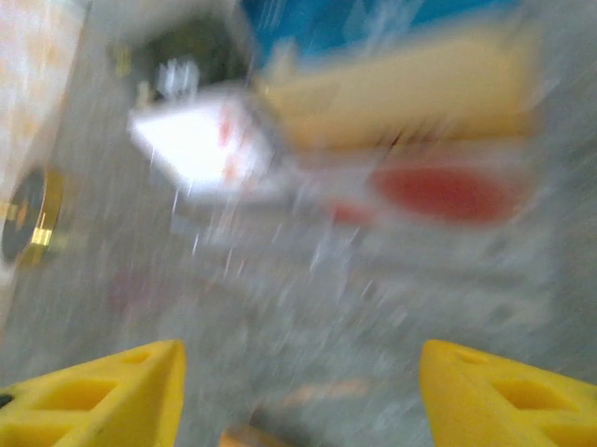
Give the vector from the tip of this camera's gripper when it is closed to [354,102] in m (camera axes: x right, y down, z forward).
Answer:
(0.017, -0.076, 0.032)

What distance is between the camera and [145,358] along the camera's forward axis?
0.257 feet

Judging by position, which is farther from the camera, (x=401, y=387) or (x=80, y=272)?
(x=80, y=272)

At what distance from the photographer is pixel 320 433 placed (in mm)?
194

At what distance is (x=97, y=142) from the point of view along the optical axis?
467 mm

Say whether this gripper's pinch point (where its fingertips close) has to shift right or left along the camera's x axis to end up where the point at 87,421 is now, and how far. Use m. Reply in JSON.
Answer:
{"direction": "left", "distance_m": 0.034}

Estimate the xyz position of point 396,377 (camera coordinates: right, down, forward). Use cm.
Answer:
(4.6, 7.7, 17.7)

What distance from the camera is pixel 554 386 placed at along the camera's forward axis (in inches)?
2.64

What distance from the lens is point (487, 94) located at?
3.94 inches

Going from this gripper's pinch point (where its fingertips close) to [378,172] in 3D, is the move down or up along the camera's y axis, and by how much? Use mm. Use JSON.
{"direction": "up", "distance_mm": 52}

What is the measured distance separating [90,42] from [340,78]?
625mm

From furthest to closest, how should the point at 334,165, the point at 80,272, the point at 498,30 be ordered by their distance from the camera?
the point at 80,272
the point at 334,165
the point at 498,30

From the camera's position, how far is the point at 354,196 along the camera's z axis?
0.157 meters

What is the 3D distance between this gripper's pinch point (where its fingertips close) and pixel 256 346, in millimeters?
151

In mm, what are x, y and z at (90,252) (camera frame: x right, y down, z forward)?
(-240, 37, 409)

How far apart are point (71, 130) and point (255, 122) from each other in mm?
514

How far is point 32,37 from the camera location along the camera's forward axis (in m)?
0.626

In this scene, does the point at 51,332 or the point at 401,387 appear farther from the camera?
the point at 51,332

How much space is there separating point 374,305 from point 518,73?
0.129 m

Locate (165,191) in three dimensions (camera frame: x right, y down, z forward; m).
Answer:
(-0.128, -0.027, 0.340)

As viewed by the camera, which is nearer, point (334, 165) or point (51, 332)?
point (334, 165)

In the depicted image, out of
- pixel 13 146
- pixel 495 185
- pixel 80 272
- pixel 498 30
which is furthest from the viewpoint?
pixel 13 146

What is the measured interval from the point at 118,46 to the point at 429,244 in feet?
0.601

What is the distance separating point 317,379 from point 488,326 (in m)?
0.095

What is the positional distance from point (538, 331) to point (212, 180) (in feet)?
0.564

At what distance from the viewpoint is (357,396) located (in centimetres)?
18.6

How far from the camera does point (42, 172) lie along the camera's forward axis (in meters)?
0.514
